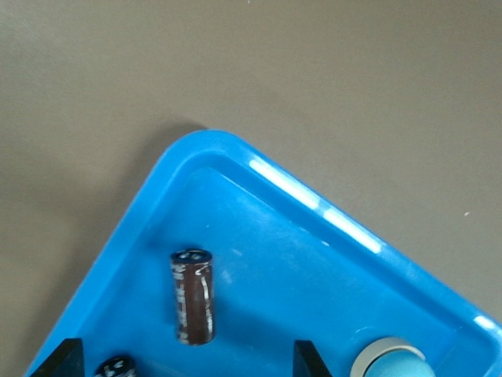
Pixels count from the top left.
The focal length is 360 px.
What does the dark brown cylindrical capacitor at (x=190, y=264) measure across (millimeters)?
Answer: 25mm
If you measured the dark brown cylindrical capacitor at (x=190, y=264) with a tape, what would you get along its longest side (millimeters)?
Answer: 65mm
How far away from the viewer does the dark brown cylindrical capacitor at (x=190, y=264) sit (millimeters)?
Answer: 232mm
